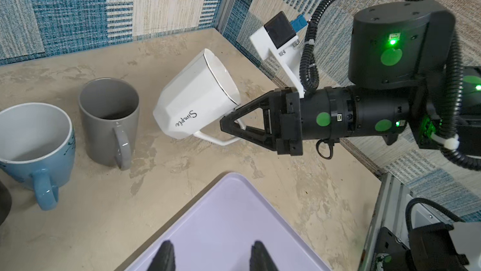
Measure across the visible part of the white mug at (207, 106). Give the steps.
Real span ≈ 11.6 cm
Endpoints: (176, 138), (233, 82)
Span in the image = √((233 - 176)² + (138 - 82)²) = 80 px
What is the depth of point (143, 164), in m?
0.39
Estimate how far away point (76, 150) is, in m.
0.36
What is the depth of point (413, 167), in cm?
59.9
